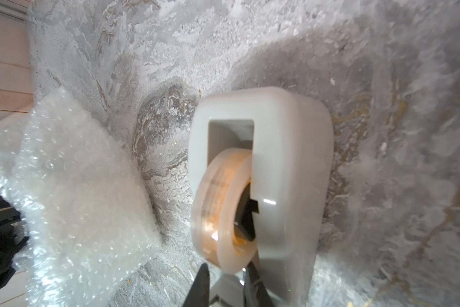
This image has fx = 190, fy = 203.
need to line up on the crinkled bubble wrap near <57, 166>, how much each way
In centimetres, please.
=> left 13.6, up 2.2
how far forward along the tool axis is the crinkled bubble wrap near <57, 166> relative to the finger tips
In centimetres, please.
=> 6.8
